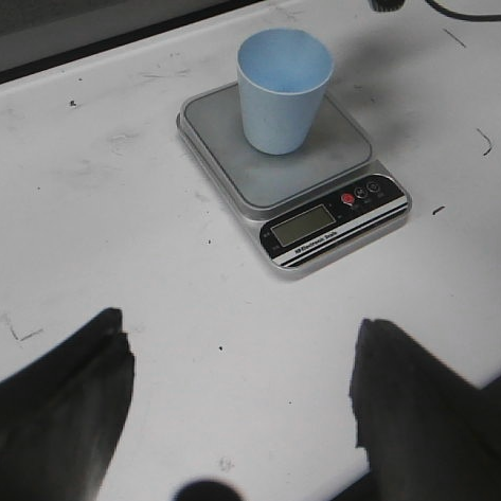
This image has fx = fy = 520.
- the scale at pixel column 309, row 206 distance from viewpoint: 45.0 centimeters
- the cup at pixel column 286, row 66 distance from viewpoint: 43.3 centimeters
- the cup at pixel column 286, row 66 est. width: 6.5 centimeters
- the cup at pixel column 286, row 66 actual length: 9.9 centimeters
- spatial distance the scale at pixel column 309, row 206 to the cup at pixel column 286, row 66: 11.9 centimeters
